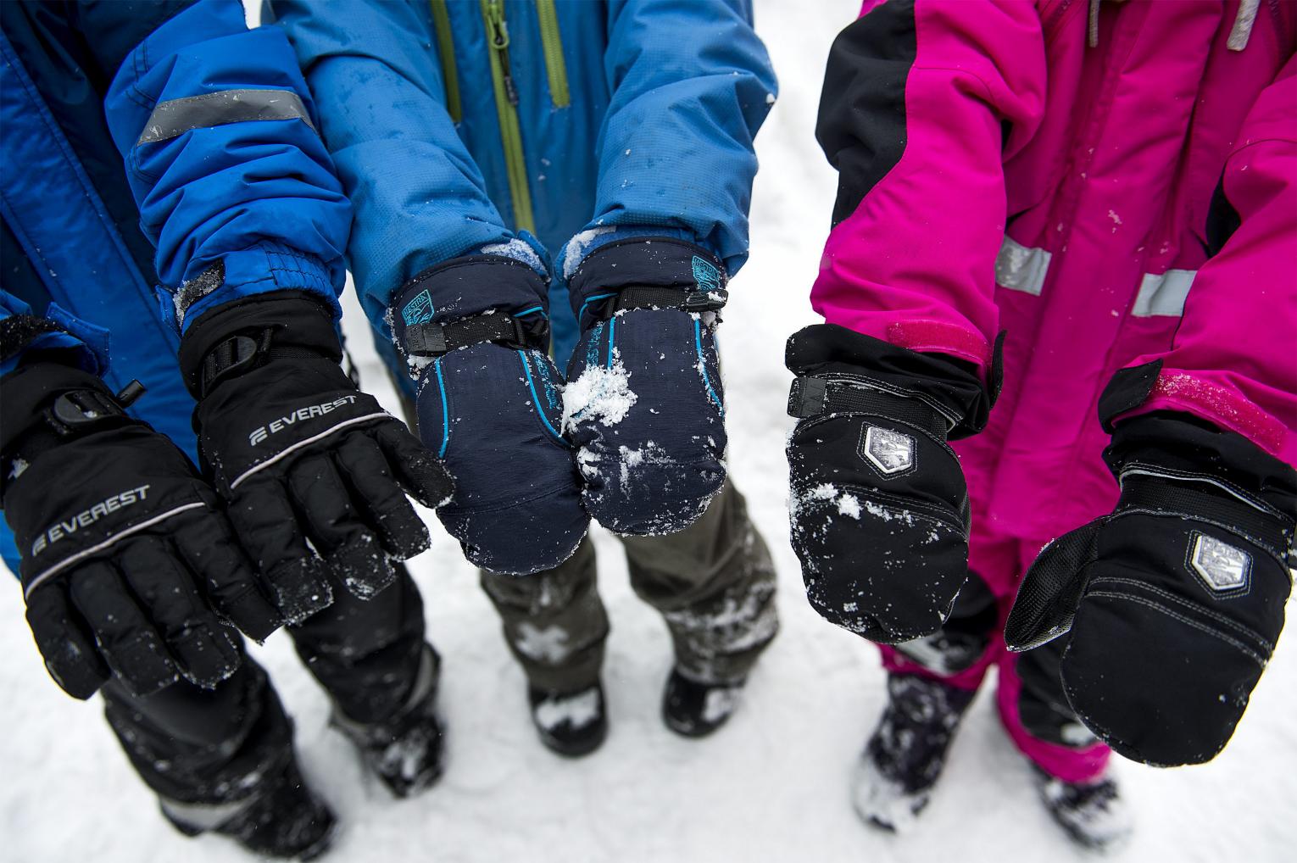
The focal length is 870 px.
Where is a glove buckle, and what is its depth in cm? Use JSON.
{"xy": [83, 409], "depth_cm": 50.0}
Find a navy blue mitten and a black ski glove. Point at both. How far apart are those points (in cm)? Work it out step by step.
Navy blue mitten: pixel (493, 410), depth ≈ 51.2 cm
Black ski glove: pixel (305, 452), depth ≈ 47.9 cm
Gap across the image ≈ 10.1 cm
Depth gap = 51.2 − 47.9 = 3.3 cm
Total distance = √(gap across the image² + depth gap²) = √(10.1² + 3.3²) = 10.6 cm
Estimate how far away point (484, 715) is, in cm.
95.9
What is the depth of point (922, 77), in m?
0.502
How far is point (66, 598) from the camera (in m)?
0.453
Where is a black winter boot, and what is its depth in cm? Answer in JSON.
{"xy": [266, 819], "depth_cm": 81.5}
